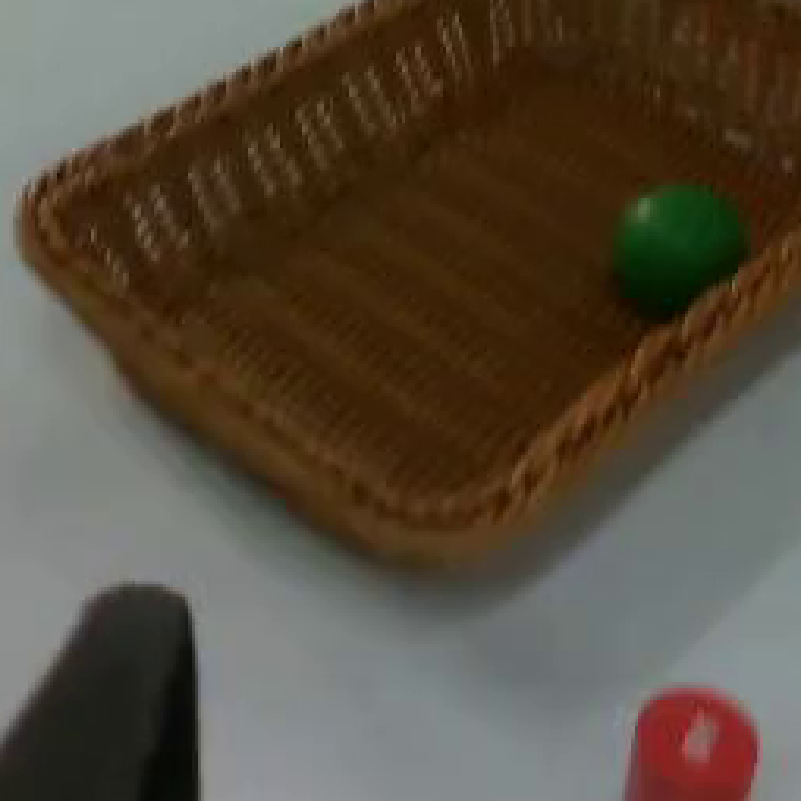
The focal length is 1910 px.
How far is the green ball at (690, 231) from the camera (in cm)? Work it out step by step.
Physical span ≈ 4.4 cm
Edge pixels: (620, 284), (731, 201)
Span in the image = √((731 − 620)² + (284 − 201)²) = 139 px
Distance from the camera = focal length × physical span / span in the image = 1910 × 4.4 / 139 = 60.5 cm
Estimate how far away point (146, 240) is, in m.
0.62
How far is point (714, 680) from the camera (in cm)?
53.7
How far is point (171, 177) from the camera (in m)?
0.62
